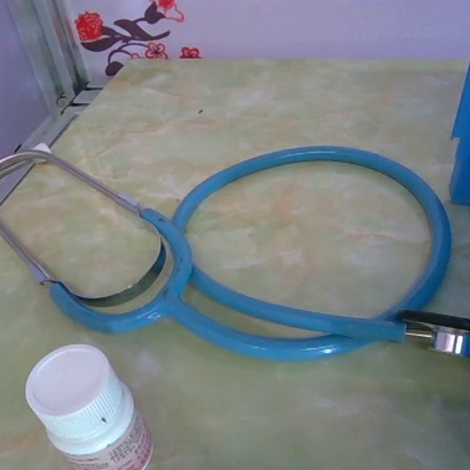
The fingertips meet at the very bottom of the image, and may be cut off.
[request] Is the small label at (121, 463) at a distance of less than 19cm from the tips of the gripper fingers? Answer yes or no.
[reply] Yes.
